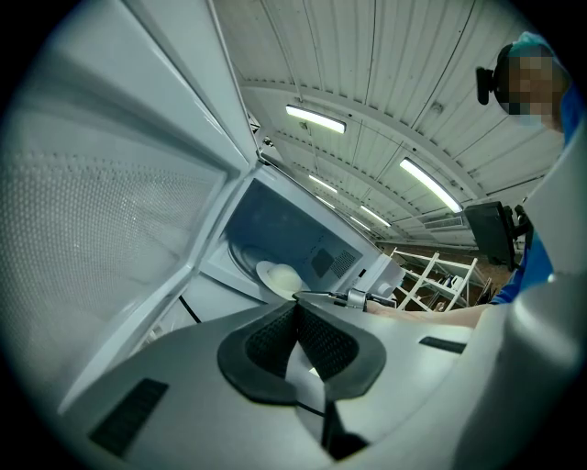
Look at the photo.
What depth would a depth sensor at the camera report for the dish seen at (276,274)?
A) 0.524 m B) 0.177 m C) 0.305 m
C
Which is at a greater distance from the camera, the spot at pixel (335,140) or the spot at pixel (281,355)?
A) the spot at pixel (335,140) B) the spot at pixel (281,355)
A
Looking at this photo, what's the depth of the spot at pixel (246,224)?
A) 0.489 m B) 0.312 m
A
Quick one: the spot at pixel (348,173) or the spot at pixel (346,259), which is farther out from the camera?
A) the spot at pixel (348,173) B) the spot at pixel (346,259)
A
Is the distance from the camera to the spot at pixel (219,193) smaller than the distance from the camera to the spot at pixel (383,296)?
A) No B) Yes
B
